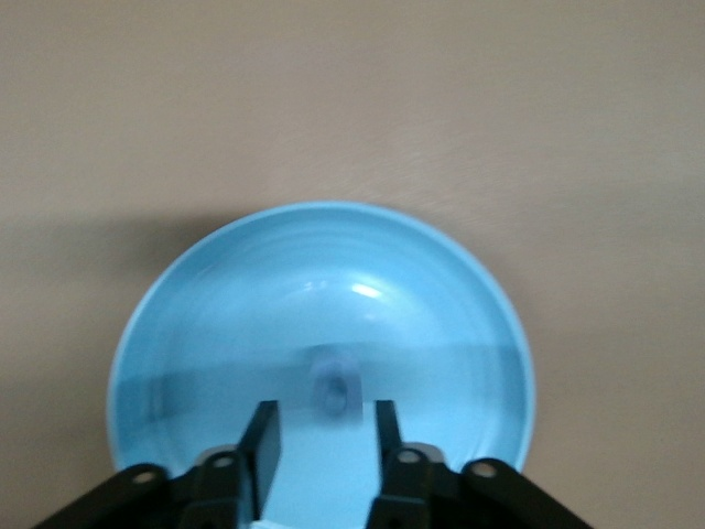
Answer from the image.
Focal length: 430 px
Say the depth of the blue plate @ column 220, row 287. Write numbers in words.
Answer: twenty centimetres
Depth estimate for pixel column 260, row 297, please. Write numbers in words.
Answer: twenty-one centimetres
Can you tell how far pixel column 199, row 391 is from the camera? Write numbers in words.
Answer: twenty-one centimetres
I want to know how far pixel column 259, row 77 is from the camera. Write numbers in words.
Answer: twenty centimetres
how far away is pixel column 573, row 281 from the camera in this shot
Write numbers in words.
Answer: twenty-three centimetres
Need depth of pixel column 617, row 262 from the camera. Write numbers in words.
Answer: twenty-three centimetres
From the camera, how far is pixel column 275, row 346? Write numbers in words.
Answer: twenty-one centimetres
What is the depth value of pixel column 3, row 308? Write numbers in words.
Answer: twenty-one centimetres
